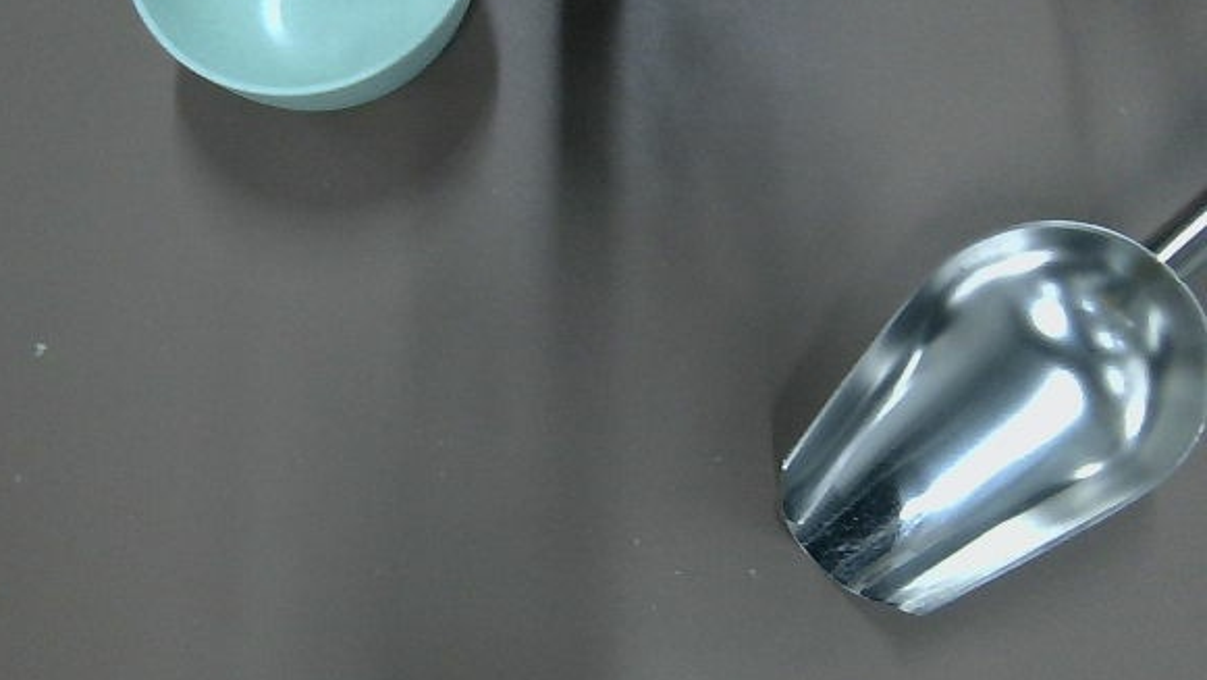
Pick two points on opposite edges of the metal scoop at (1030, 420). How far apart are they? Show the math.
Real size ≈ 10.0 cm
Endpoints: (943, 264), (1089, 525)
Size in pixels = √((1089 - 943)² + (525 - 264)²) = 299 px
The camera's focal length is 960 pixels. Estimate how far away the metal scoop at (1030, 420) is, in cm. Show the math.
Depth = focal length × real size / size in pixels = 960 × 10.0 / 299 = 32.1 cm
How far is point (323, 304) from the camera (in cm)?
38.4
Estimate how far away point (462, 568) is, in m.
0.364
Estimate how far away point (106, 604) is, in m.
0.374
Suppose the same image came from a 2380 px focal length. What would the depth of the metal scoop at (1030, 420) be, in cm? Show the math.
Depth = focal length × real size / size in pixels = 2380 × 10.0 / 299 = 79.6 cm
